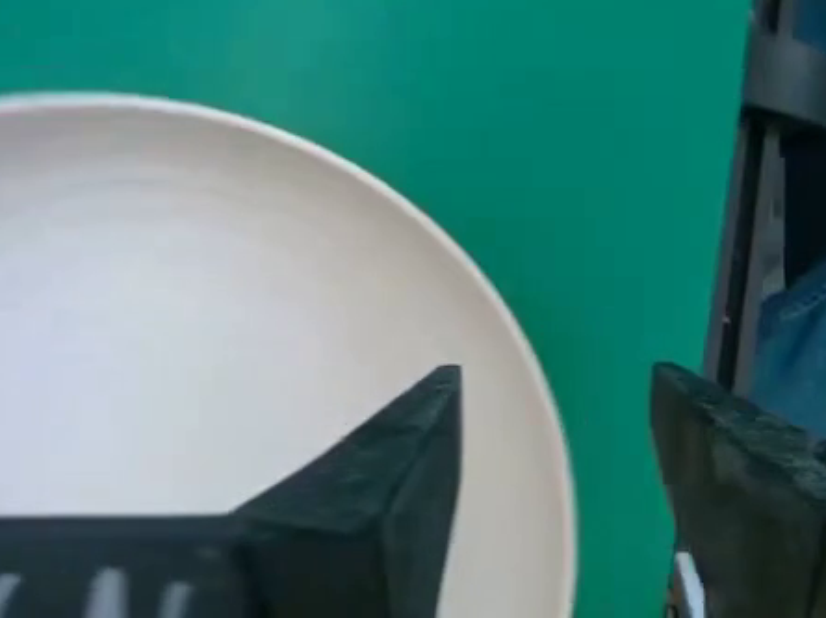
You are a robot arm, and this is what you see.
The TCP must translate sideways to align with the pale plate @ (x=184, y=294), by 3.5 inches left.
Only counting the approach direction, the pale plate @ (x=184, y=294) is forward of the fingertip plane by 1.8 inches.
